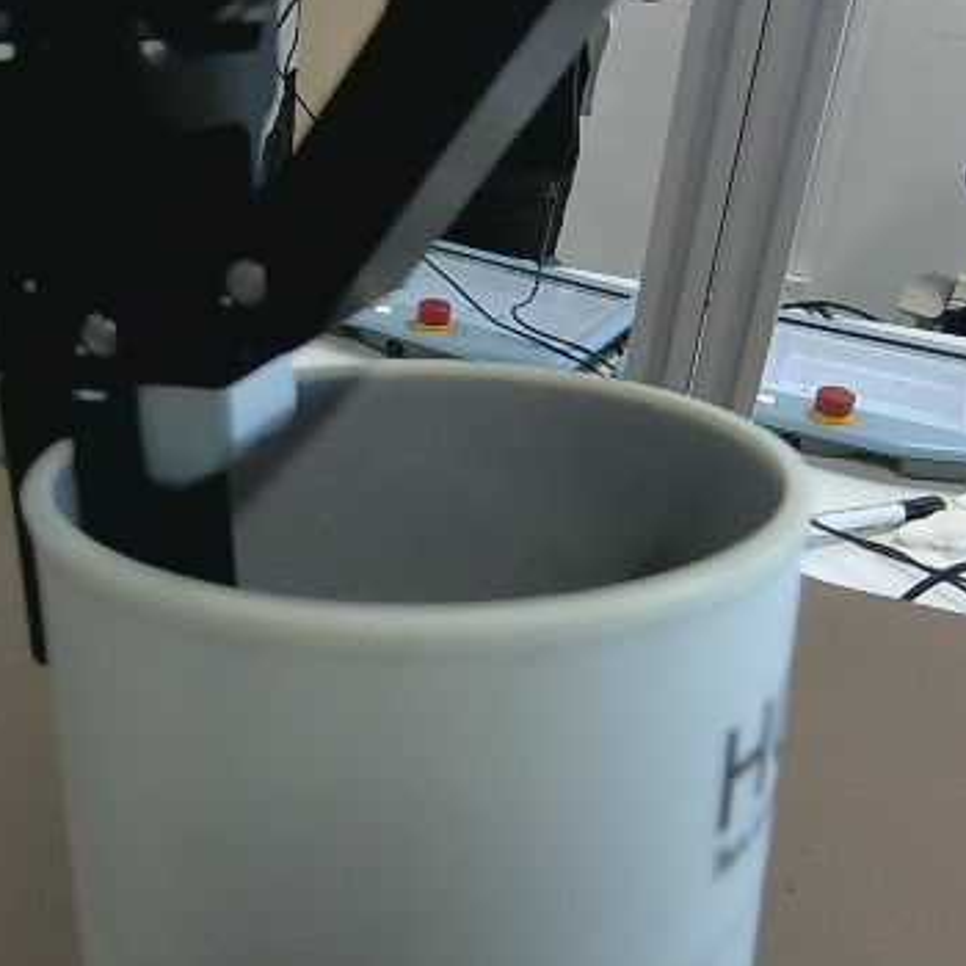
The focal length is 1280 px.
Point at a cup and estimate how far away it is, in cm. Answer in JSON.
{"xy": [420, 790], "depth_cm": 10.6}
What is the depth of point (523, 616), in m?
0.103
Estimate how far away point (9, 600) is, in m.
0.573
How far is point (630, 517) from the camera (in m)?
0.186
